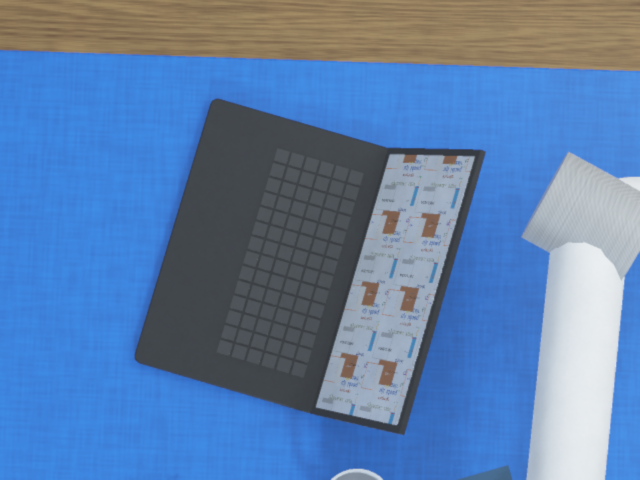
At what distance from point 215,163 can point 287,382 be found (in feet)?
0.934

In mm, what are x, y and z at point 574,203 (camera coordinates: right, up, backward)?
(275, 39, -2512)

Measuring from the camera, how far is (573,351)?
2.494m

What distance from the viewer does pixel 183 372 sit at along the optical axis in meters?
2.845

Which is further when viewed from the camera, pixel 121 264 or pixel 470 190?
pixel 121 264

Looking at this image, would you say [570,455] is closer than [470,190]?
Yes

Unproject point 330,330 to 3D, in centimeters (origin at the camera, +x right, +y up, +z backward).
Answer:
(1.3, -11.1, -285.1)

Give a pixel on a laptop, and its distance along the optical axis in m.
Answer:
(308, 266), 2.860 m

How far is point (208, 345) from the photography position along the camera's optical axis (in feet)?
9.345

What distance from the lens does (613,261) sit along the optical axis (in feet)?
8.257

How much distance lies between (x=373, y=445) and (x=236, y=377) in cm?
18.7

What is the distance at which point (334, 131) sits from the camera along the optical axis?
289.1 centimetres

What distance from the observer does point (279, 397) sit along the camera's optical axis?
284.2 cm

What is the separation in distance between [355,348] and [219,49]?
3.291ft

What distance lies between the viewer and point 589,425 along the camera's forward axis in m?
2.483

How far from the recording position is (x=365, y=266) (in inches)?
111.58

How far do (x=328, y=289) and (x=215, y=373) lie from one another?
0.172m
